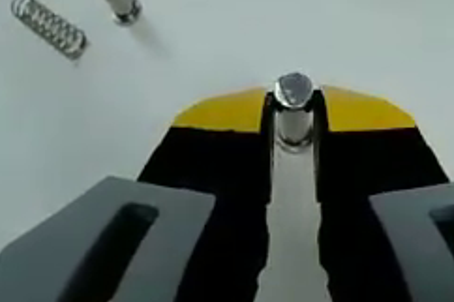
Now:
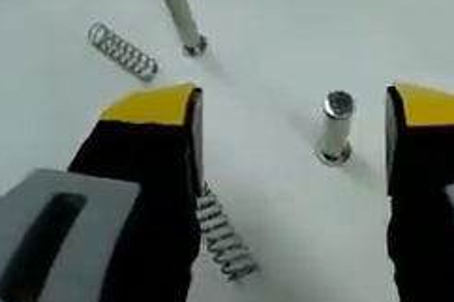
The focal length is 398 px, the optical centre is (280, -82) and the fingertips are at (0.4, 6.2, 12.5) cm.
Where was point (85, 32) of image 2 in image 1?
[9, 5]
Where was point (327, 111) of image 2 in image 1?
[282, 102]
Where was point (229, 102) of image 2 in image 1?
[165, 77]
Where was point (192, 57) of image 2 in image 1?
[125, 25]
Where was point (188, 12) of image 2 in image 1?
out of view
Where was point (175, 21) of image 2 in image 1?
out of view
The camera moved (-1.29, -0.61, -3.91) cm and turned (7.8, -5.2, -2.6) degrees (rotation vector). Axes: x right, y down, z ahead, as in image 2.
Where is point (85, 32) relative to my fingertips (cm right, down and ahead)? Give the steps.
Same point in image 1: (9, 5)
Lens distortion: too large to triangulate
Estimated depth ≈ 24.2 cm
Right of the camera ≈ -13.4 cm
Down from the camera ≈ 7.9 cm
From the fingertips = (right, down, depth) − fingertips = (-13.4, 7.9, 24.2) − (0.4, 6.2, 12.5) = (-13.8, 1.7, 11.7) cm
Is that point where the fingertips would close? no
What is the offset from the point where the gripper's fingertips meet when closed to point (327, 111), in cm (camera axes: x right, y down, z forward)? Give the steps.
Same point in image 1: (282, 102)
Lens distortion: too large to triangulate
Estimated depth ≈ 13.9 cm
Right of the camera ≈ 1.8 cm
Down from the camera ≈ 7.4 cm
From the fingertips = (right, down, depth) − fingertips = (1.8, 7.4, 13.9) − (0.4, 6.2, 12.5) = (1.4, 1.2, 1.4) cm
Is that point where the fingertips would close? maybe
